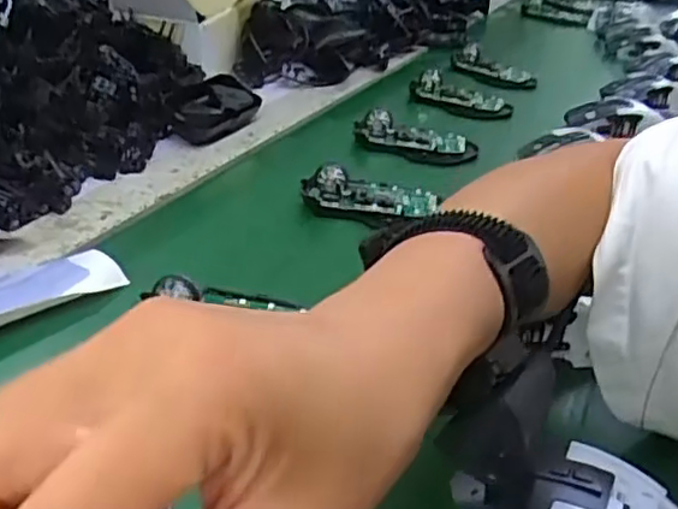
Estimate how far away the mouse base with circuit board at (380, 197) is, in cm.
56.1
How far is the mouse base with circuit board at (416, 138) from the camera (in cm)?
68.0
